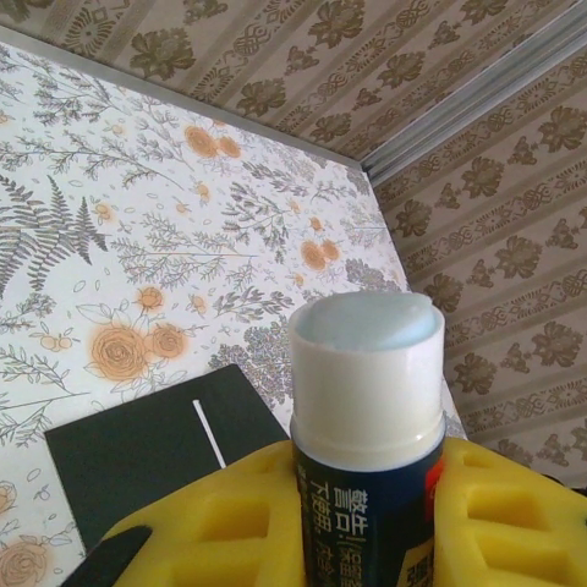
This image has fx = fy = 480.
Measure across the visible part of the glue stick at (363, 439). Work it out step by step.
Actual span ≈ 2.3 cm
Edge pixels: (293, 440), (442, 439)
Span in pixels = sqrt((442 - 293)^2 + (440 - 439)^2) = 149 px
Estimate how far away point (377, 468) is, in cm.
6.7
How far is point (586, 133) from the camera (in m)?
0.669
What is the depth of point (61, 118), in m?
0.399
